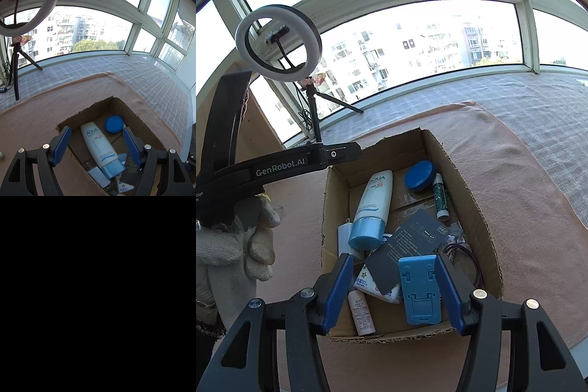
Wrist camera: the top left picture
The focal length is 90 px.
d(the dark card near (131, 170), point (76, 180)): 122 mm
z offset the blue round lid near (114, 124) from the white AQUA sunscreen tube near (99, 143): 59 mm
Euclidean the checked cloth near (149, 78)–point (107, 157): 554 mm
